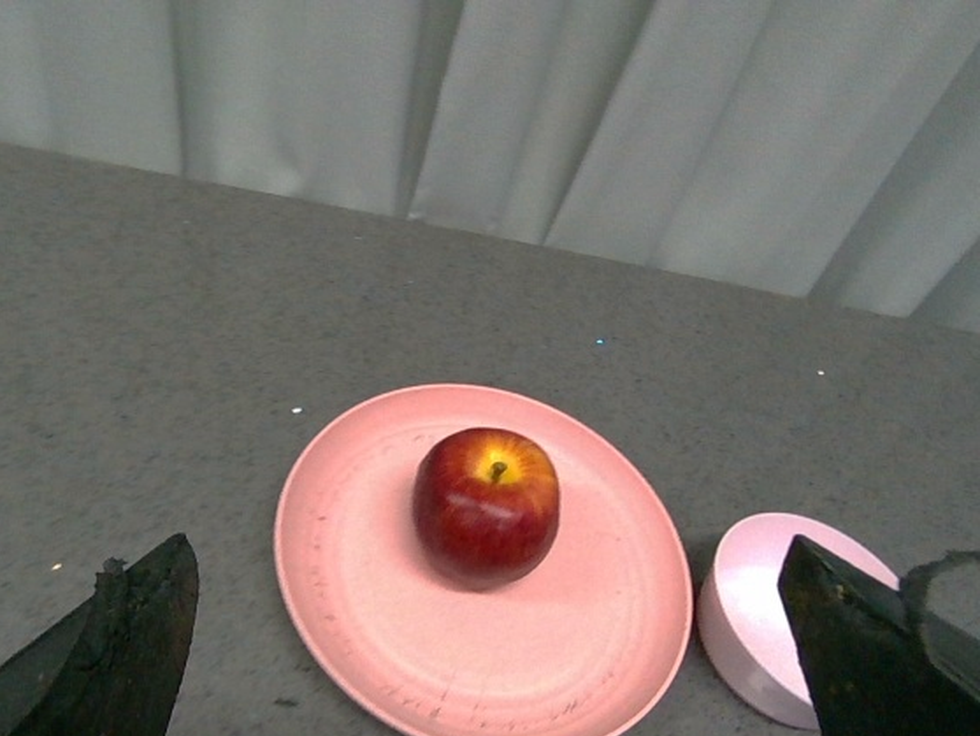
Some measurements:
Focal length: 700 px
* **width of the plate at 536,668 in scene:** 0.222 m
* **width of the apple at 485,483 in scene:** 0.072 m
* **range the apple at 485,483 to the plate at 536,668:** 0.103 m
